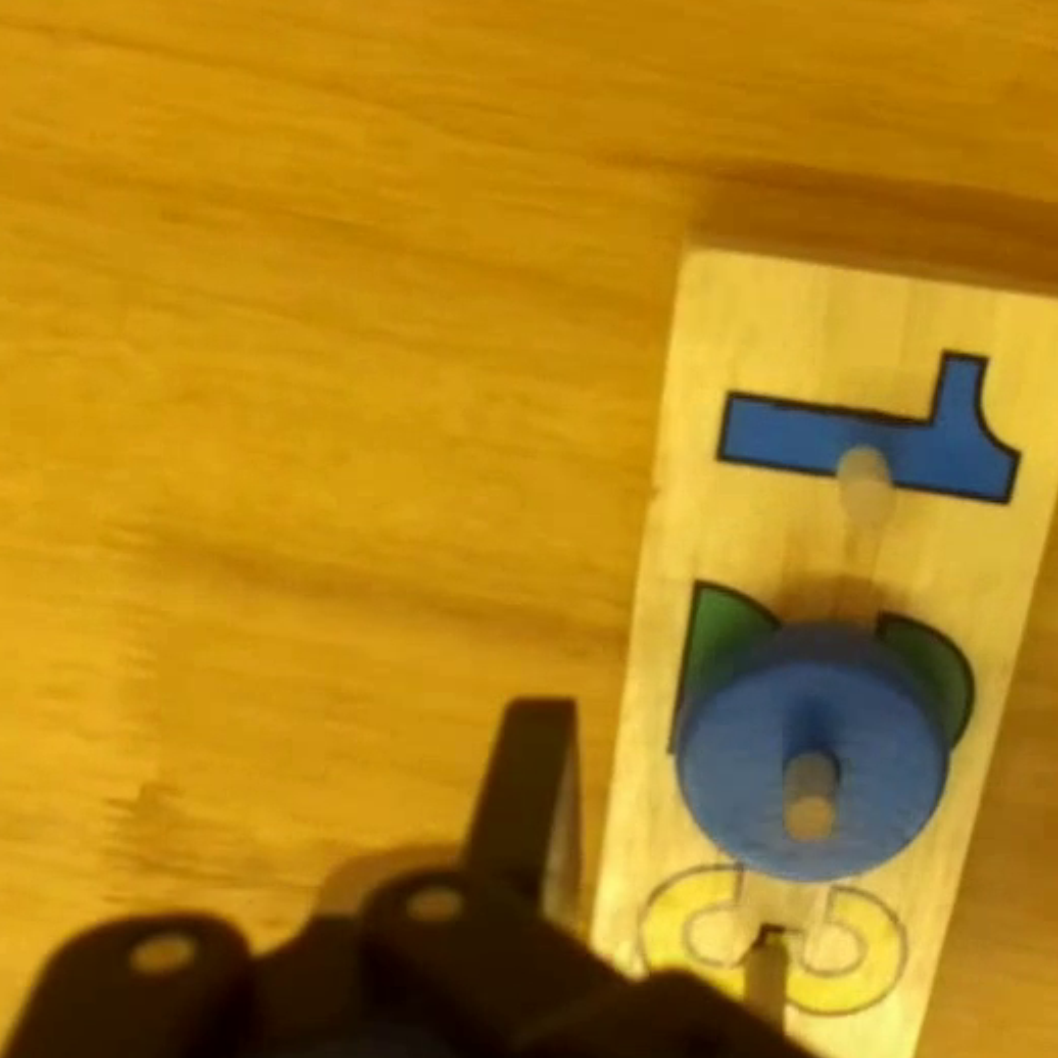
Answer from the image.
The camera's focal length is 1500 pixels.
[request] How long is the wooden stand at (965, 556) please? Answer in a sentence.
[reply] I make the wooden stand at (965, 556) about 10.8 centimeters.
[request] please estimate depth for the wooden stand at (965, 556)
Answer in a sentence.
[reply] The depth is 20.2 centimeters.
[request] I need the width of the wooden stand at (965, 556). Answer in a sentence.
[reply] My estimate is 5.3 centimeters.
